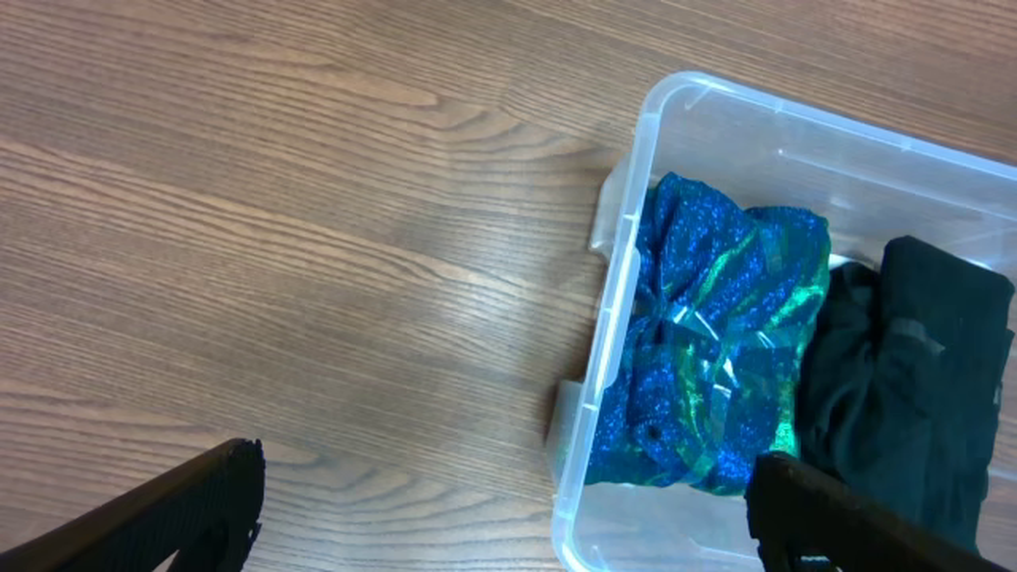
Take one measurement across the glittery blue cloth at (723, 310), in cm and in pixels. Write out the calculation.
Actual size ≈ 18.6 cm
Edges: (688, 482), (744, 211)
Size in pixels = √((744 - 688)² + (482 - 211)²) = 277 px
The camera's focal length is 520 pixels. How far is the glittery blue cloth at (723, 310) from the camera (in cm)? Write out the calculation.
Distance from the camera = focal length · actual size / size in pixels = 520 · 18.6 / 277 = 34.9 cm
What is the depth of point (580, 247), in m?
0.41
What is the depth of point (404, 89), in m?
0.40
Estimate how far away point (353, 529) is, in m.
0.38
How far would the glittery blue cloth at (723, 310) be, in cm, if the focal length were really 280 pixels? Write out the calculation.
Distance from the camera = focal length · actual size / size in pixels = 280 · 18.6 / 277 = 18.8 cm
